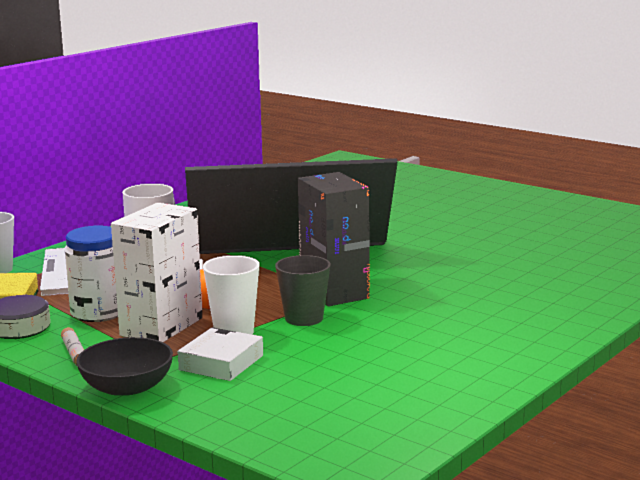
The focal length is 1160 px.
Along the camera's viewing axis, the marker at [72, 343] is 1.52 m out.
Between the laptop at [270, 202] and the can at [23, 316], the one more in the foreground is the can.
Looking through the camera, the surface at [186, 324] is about 1.60 m away.
